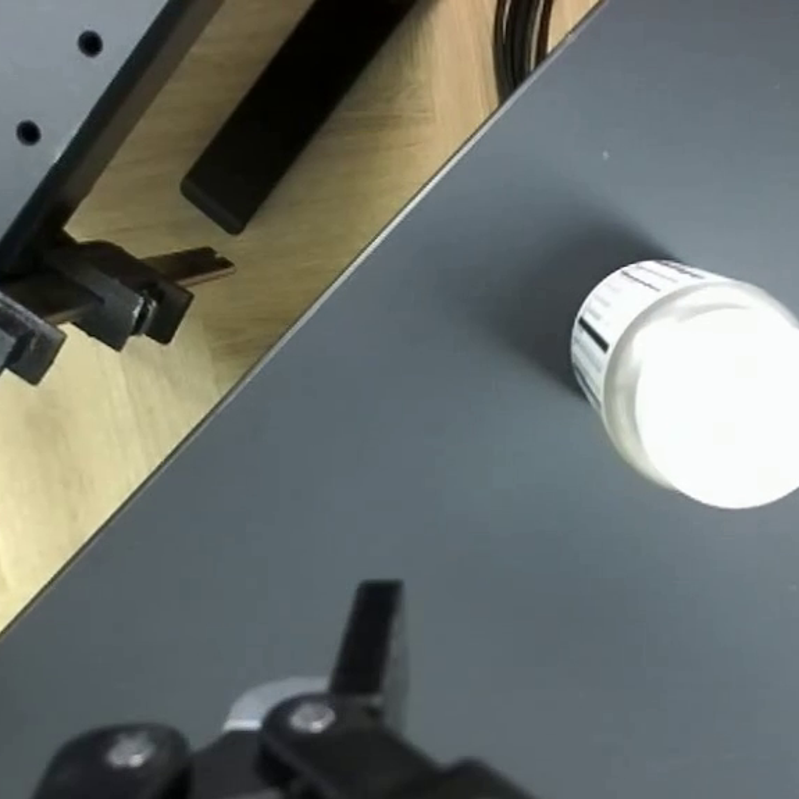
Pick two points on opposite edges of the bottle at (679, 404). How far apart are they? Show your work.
Actual size ≈ 4.7 cm
Opposite edges: (625, 459), (780, 304)
Apparent size = sqrt((780 - 625)^2 + (459 - 304)^2) = 219 px
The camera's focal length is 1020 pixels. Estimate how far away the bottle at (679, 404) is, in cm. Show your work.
Distance = focal length * actual size / apparent size = 1020 * 4.7 / 219 = 21.9 cm
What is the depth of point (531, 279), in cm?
31.0
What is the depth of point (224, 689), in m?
0.347
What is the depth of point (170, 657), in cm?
34.3
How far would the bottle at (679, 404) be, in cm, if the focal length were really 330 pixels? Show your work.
Distance = focal length * actual size / apparent size = 330 * 4.7 / 219 = 7.1 cm
